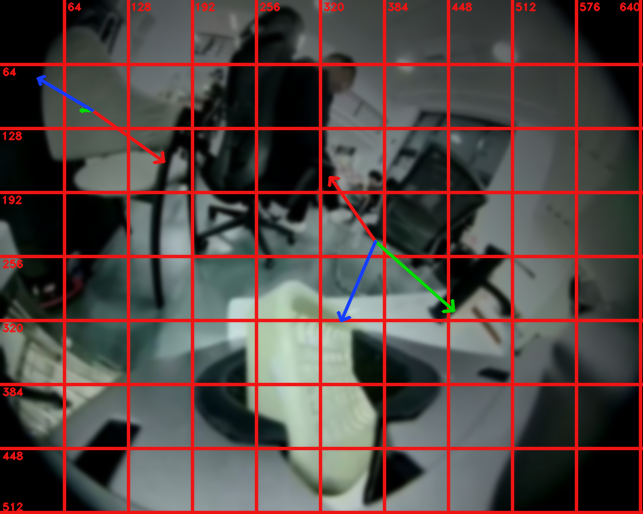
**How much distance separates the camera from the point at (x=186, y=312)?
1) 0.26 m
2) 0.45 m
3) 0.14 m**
2

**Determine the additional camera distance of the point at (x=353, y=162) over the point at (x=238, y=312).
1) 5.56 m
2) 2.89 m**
1

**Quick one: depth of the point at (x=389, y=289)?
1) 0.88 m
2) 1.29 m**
2

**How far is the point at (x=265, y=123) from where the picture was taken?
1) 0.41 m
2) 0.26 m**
1

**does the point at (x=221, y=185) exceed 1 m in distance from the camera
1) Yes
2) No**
2

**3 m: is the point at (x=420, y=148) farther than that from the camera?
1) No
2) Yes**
2

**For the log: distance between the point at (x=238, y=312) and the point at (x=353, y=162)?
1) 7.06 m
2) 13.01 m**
1

